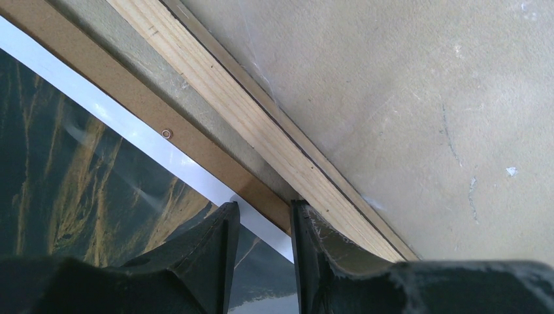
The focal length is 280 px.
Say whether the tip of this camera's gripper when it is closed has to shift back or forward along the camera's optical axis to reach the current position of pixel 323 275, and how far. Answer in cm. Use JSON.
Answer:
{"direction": "back", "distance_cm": 7.9}

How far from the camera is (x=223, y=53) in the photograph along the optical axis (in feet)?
0.421

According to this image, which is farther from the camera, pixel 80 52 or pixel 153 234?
pixel 153 234

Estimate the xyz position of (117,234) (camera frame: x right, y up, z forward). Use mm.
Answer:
(-90, -41, 153)

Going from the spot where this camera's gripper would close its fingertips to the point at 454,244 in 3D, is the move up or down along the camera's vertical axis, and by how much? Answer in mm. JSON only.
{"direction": "down", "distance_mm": 26}

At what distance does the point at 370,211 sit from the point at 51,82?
170 mm

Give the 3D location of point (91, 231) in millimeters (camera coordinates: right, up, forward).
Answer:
(-104, -39, 152)

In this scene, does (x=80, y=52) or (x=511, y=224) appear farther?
(x=511, y=224)

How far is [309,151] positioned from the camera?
14.4 centimetres

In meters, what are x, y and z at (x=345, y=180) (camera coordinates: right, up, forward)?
(0.034, -0.011, 0.150)

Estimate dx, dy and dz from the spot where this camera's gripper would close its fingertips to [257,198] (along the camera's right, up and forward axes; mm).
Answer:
(-5, 4, 1)

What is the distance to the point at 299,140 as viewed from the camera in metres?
0.142

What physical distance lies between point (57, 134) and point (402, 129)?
0.560 feet

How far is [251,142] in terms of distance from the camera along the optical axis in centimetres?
13.7

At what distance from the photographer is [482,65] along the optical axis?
13.4cm

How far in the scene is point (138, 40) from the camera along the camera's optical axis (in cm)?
12.5

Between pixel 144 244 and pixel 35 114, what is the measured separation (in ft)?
0.274

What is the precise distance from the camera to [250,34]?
0.126m

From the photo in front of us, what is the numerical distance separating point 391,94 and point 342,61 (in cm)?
3.0

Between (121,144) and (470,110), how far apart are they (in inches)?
6.90

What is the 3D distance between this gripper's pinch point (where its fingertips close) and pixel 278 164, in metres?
0.024

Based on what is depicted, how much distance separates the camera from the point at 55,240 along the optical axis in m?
0.153

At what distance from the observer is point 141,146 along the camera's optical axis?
0.137 meters

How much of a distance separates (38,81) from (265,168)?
11.2 centimetres
